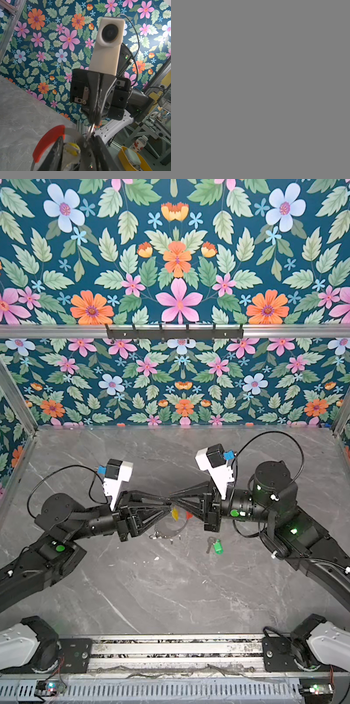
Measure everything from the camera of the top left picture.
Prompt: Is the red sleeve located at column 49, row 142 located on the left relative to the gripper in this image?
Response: yes

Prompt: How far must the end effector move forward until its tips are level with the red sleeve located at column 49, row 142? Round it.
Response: 0.01 m

